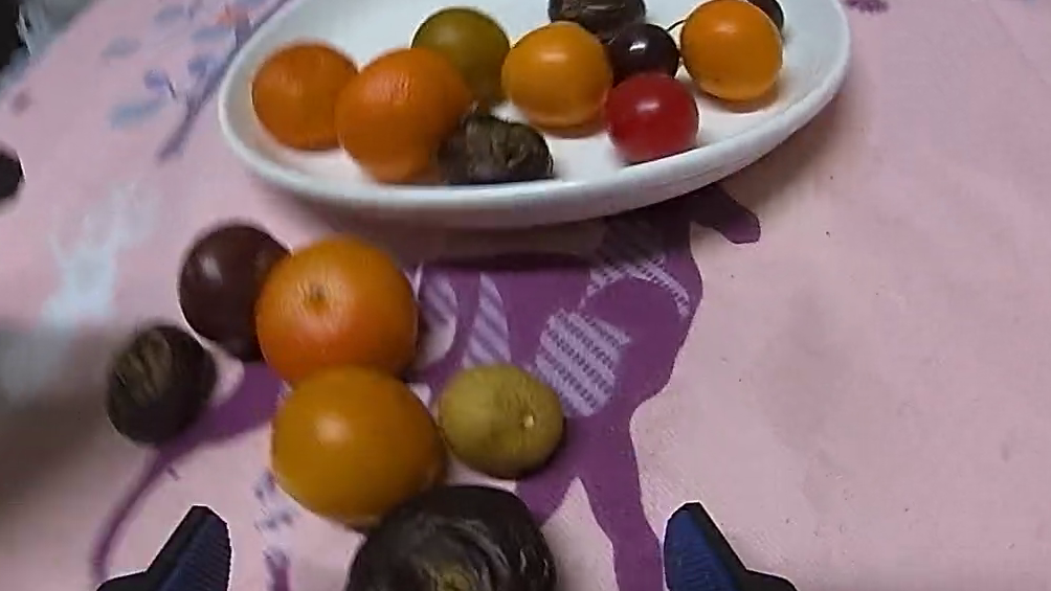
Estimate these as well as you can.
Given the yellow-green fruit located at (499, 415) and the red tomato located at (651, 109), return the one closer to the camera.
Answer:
the yellow-green fruit
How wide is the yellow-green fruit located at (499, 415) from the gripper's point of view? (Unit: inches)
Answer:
1 inch
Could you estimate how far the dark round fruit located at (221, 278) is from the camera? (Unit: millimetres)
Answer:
177 millimetres
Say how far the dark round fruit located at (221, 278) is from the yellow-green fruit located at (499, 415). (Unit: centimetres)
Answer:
9 centimetres
